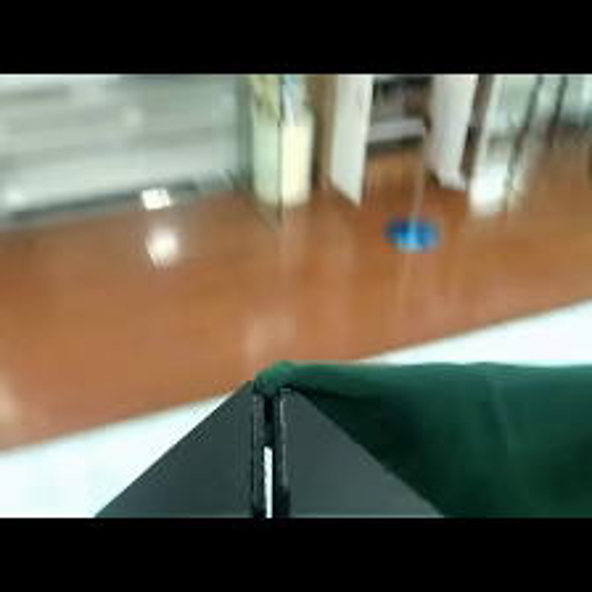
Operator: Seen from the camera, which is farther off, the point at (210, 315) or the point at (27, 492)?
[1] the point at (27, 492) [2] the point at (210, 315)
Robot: [2] the point at (210, 315)
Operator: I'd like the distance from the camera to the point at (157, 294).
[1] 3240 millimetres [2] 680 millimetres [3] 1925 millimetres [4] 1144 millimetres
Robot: [4] 1144 millimetres
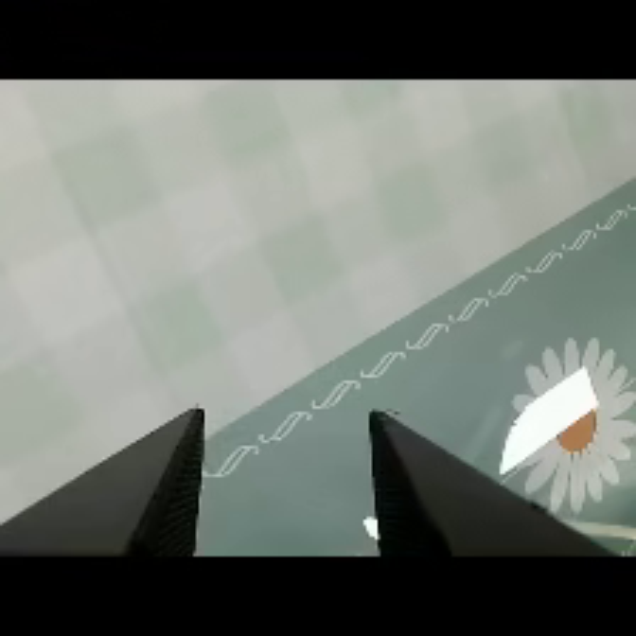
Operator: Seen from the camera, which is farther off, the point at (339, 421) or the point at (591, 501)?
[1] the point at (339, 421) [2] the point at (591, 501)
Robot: [2] the point at (591, 501)
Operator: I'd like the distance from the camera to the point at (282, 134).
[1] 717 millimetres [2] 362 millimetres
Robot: [2] 362 millimetres
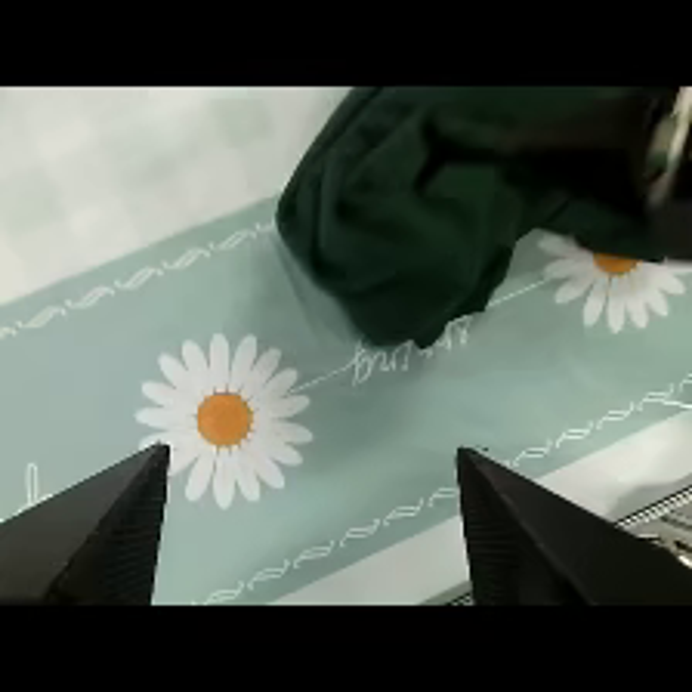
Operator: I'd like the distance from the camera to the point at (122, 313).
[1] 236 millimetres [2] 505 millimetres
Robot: [2] 505 millimetres
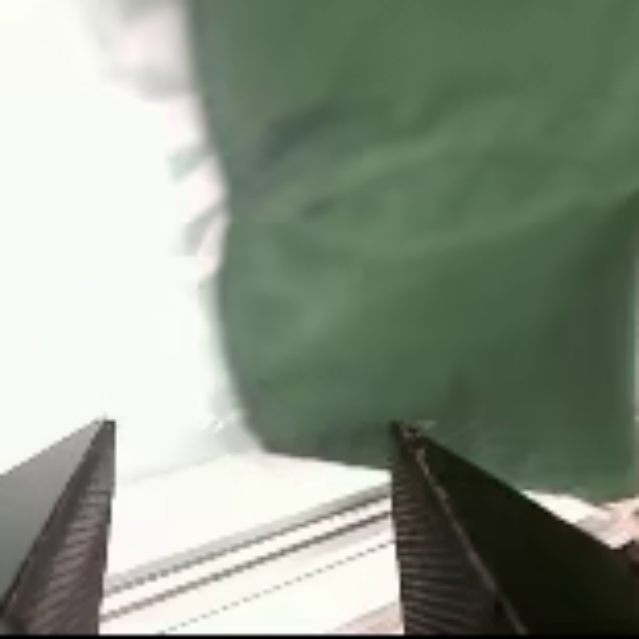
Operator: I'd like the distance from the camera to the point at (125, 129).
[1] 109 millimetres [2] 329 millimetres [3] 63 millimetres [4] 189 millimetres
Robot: [4] 189 millimetres
